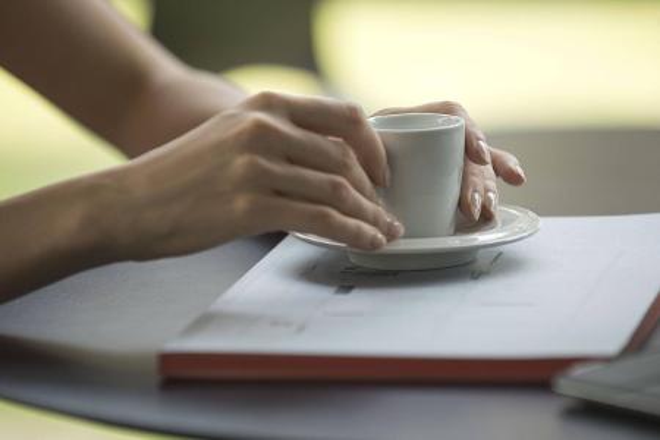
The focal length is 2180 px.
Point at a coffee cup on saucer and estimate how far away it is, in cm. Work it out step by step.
Position in the image: (423, 170)
Edges: (417, 113), (430, 236)
Size in the image = sqrt((430 - 417)^2 + (236 - 113)^2) = 124 px
Physical size: about 6.1 cm
Depth = focal length * physical size / size in the image = 2180 * 6.1 / 124 = 107.2 cm
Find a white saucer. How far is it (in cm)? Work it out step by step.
Position in the image: (443, 244)
Edges: (294, 235), (537, 229)
Size in the image = sqrt((537 - 294)^2 + (235 - 229)^2) = 243 px
Physical size: about 11.9 cm
Depth = focal length * physical size / size in the image = 2180 * 11.9 / 243 = 106.8 cm
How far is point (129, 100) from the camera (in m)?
1.44
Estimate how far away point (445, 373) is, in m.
0.92
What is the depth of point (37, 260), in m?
1.06
